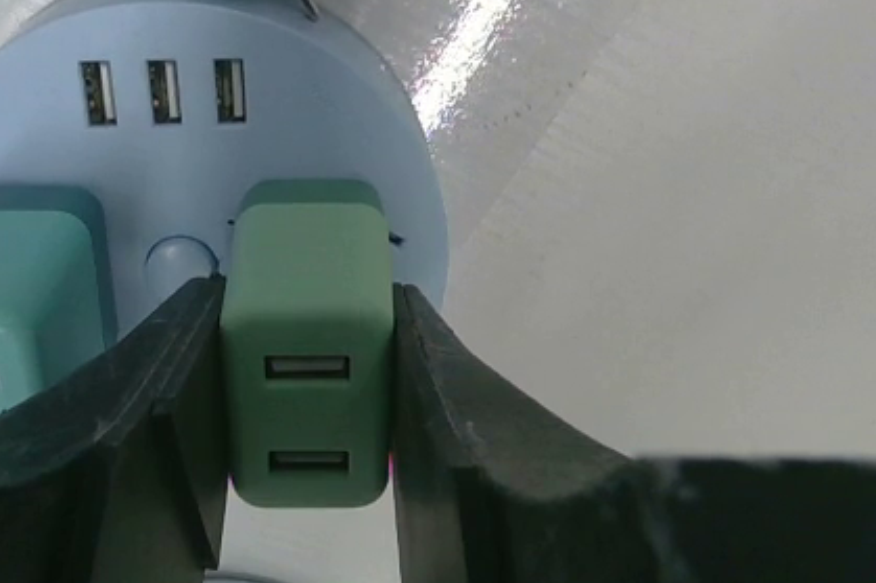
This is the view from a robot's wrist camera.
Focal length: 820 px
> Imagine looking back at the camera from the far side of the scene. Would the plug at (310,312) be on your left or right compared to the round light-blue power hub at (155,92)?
left
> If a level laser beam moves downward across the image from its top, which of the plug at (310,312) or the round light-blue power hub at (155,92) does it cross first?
the round light-blue power hub
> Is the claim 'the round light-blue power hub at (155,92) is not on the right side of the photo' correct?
yes
